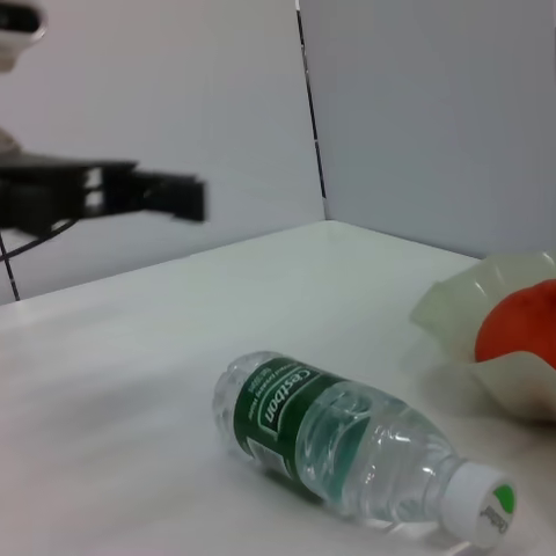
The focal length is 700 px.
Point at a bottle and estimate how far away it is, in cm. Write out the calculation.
Position in the image: (341, 437)
Endpoints: (337, 507), (392, 397)
Apparent span = √((392 - 337)² + (507 - 397)²) = 123 px
Actual span ≈ 5.8 cm
Depth = focal length · actual span / apparent span = 700 · 5.8 / 123 = 33.0 cm
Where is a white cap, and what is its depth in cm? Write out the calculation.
Position in the image: (477, 509)
Endpoints: (446, 488), (511, 520)
Apparent span = √((511 - 446)² + (520 - 488)²) = 72 px
Actual span ≈ 3.1 cm
Depth = focal length · actual span / apparent span = 700 · 3.1 / 72 = 30.1 cm
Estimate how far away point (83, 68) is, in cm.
78.4
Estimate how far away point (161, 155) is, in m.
0.843
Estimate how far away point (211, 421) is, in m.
0.463
